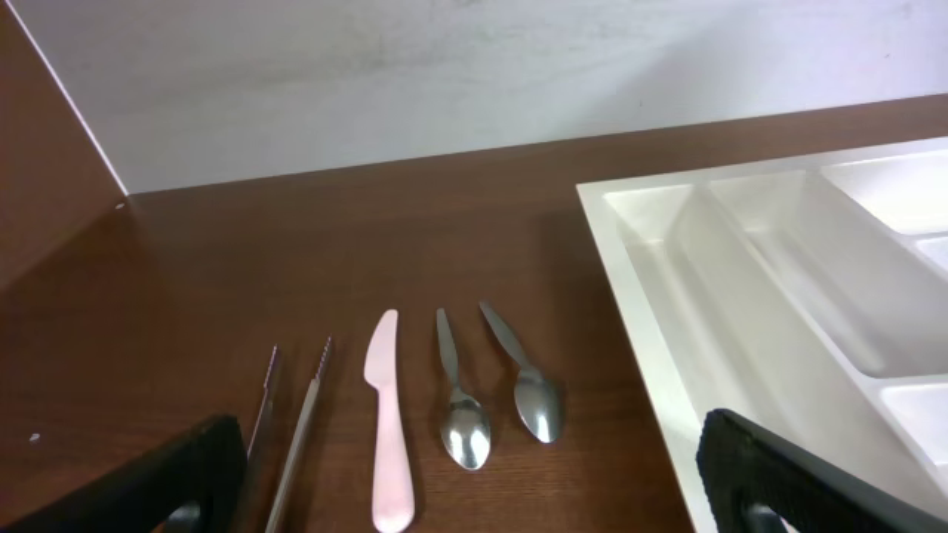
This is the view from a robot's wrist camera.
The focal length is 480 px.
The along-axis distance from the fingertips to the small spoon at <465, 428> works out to 0.13 meters.
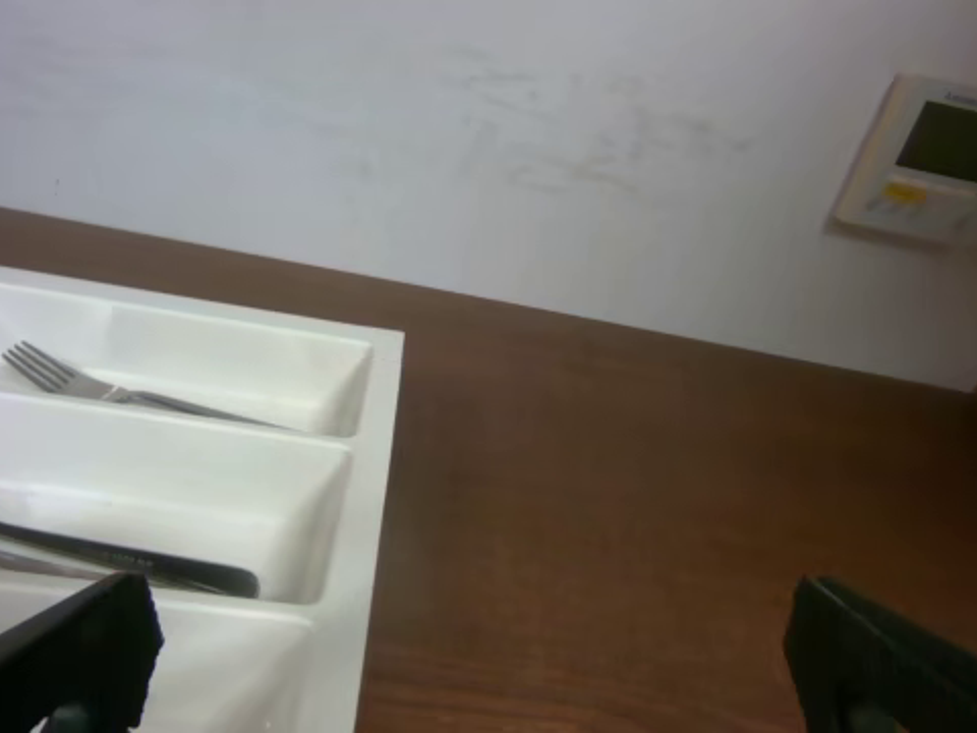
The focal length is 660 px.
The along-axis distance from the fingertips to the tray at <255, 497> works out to 0.19 meters.
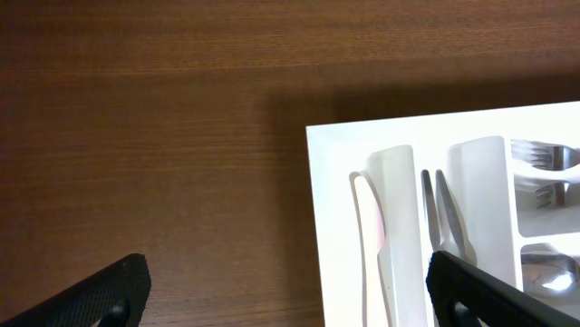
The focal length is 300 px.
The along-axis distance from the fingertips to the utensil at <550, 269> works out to 0.15 meters.
